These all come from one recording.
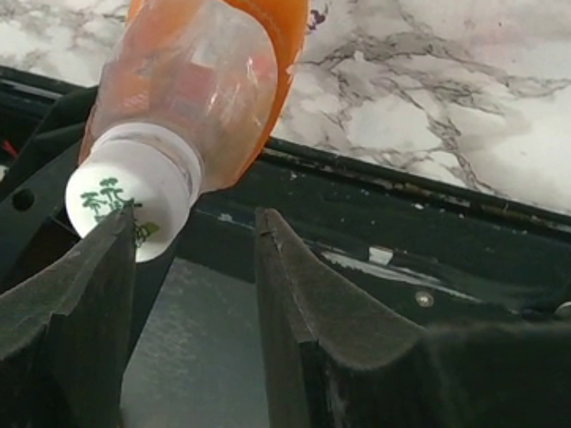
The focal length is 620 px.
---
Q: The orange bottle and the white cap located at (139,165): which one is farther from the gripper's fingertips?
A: the orange bottle
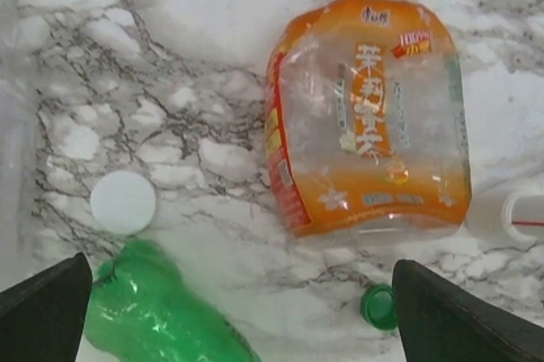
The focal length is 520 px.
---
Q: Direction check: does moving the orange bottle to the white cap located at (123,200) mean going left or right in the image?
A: left
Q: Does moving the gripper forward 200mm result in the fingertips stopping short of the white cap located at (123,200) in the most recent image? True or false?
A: false
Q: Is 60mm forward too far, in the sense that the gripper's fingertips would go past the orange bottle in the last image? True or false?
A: false
